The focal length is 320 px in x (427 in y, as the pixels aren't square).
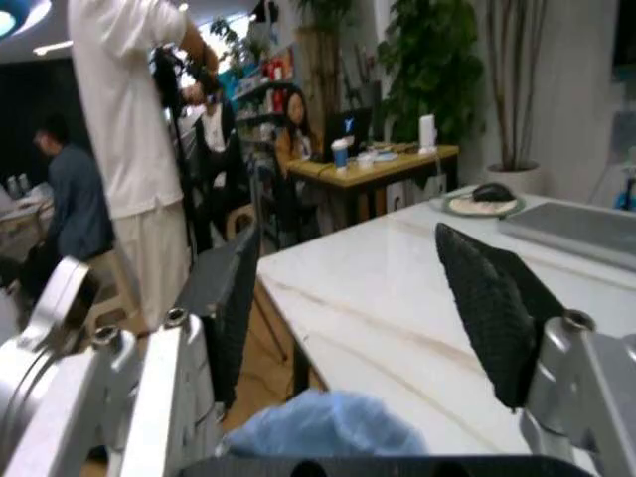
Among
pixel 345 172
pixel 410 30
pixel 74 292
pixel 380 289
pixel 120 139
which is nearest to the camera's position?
pixel 74 292

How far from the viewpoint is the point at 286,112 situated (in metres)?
2.656

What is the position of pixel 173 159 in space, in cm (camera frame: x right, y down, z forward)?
(-54.5, -23.0, 123.5)

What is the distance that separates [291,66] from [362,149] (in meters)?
1.241

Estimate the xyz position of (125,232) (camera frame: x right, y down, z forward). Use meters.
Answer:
(-0.707, -0.020, 1.195)

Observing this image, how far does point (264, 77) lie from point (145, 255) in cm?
221.5

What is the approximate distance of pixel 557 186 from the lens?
2.345 meters

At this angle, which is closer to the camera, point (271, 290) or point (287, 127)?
point (271, 290)

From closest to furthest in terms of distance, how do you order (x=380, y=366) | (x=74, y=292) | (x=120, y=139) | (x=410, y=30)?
(x=74, y=292), (x=380, y=366), (x=120, y=139), (x=410, y=30)

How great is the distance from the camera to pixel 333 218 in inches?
89.06

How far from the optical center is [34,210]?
2208mm

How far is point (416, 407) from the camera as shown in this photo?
37.5cm

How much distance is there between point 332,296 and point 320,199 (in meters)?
1.804

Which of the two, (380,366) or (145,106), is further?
(145,106)

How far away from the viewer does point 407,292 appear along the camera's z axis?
0.588 meters

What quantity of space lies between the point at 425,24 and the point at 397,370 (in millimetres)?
2619

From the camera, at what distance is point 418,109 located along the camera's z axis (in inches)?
101.51

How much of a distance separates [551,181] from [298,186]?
188.6cm

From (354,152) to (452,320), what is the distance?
1691 mm

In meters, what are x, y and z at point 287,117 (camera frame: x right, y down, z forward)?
(-0.226, -0.752, 2.658)

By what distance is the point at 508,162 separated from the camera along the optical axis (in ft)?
7.922

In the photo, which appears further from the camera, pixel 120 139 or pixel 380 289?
pixel 120 139

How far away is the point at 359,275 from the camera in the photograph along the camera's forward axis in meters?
0.675
